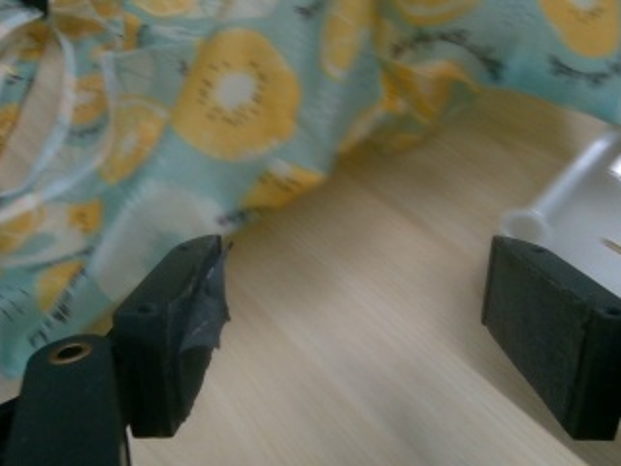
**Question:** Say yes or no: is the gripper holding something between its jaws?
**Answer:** No, the jaws are empty.

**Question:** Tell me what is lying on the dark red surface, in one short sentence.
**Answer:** The surface is actually light wood-toned, and a fruit-patterned material and a whitish object are on it.

**Question:** Give me the range from the camera to the cloth seen at (237,88).
**Answer:** 6.0 in

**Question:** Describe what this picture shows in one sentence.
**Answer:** Two dark gripper jaws are open over a light wood-look surface, with a pale teal, yellow fruit-patterned sheet of material behind them and a partly visible whitish object at the right.

